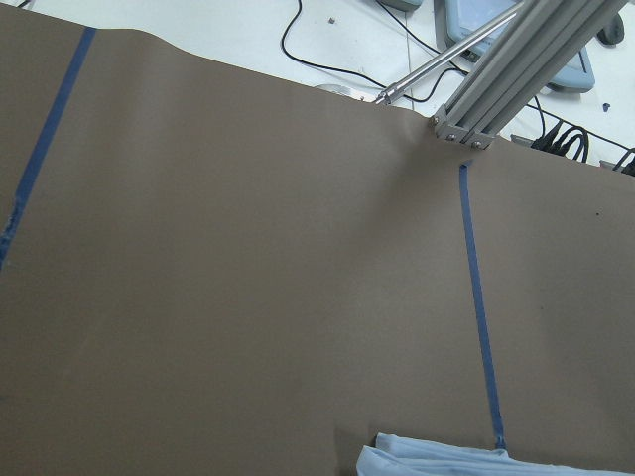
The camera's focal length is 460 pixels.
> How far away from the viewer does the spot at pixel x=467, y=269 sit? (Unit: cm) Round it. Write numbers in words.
Forty-five centimetres
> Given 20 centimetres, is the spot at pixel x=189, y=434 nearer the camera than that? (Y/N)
N
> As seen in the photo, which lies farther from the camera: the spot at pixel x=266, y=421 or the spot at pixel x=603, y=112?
The spot at pixel x=603, y=112
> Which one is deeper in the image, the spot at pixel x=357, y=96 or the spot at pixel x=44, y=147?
The spot at pixel x=357, y=96
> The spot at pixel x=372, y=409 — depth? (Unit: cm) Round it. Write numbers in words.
Thirty-six centimetres
